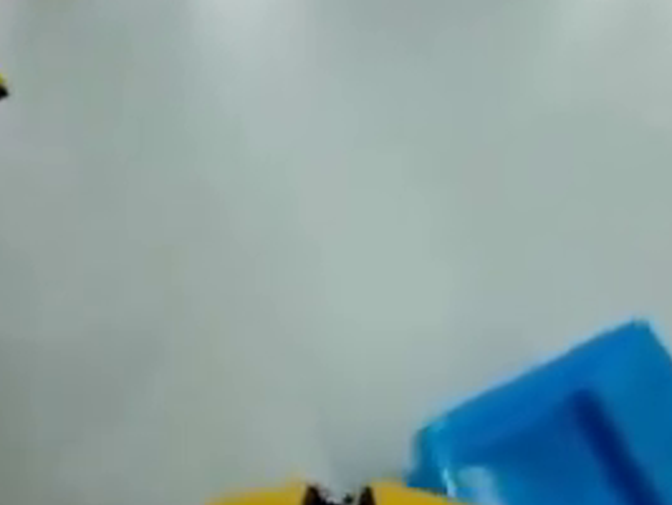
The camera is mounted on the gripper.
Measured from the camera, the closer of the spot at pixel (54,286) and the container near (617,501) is the container near (617,501).
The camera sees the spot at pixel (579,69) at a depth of 0.463 m.
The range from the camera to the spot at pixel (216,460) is 0.209 m.
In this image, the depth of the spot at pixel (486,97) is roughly 0.402 m.
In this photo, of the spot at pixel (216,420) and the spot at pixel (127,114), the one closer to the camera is the spot at pixel (216,420).
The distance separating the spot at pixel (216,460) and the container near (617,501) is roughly 0.184 m.
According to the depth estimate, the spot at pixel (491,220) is 0.315 m from the camera.
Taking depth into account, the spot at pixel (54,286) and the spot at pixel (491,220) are 0.251 m apart.
